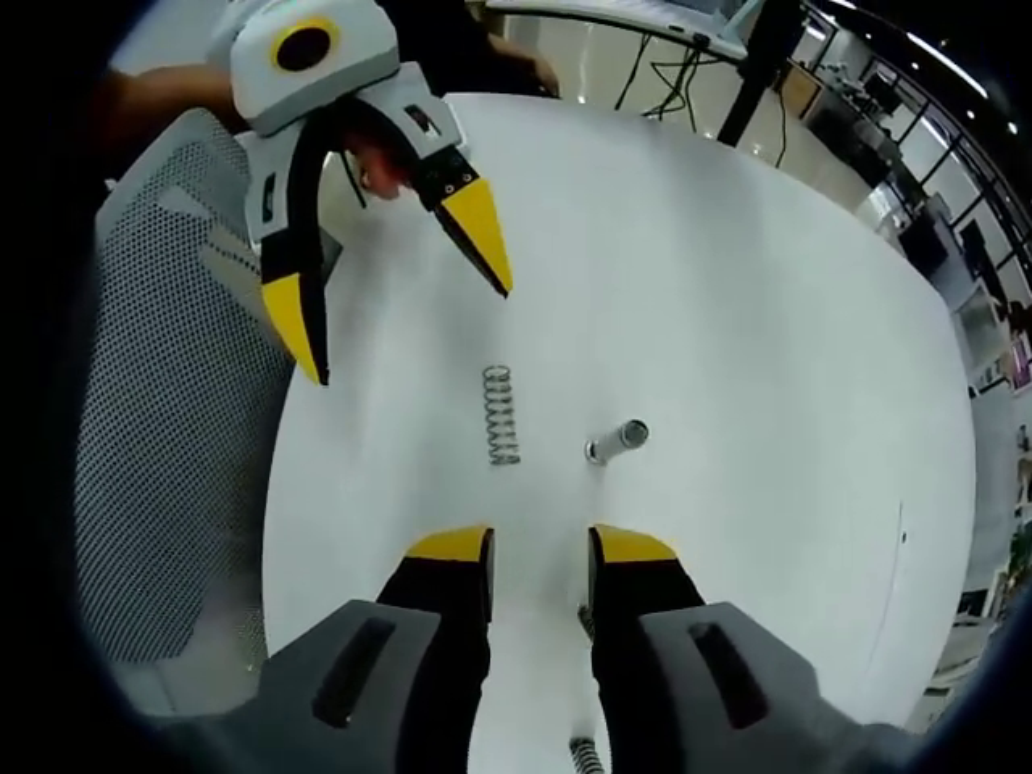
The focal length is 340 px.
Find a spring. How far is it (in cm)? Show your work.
Location: (503, 447)
Edge pixels: (494, 365), (505, 464)
Span in pixels = sqrt((505 - 494)**2 + (464 - 365)**2) = 100 px
Actual span ~ 5.6 cm
Depth = focal length * actual span / span in pixels = 340 * 5.6 / 100 = 19.0 cm
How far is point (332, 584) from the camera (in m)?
0.146
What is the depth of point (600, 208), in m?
0.245
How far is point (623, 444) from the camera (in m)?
0.132
